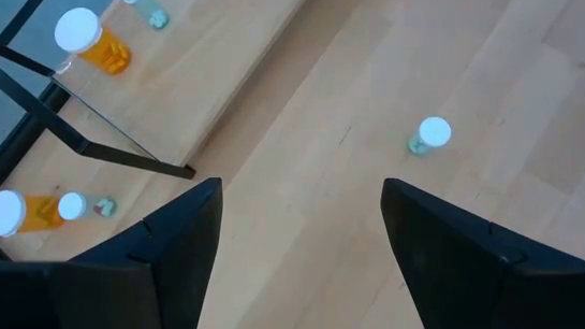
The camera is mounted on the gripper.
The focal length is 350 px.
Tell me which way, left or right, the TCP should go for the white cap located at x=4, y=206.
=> Left, no doubt.
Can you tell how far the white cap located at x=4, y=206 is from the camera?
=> That's 34.7 centimetres.
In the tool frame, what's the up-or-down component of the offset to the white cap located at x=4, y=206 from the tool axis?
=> Around 12.8 centimetres down, I think.
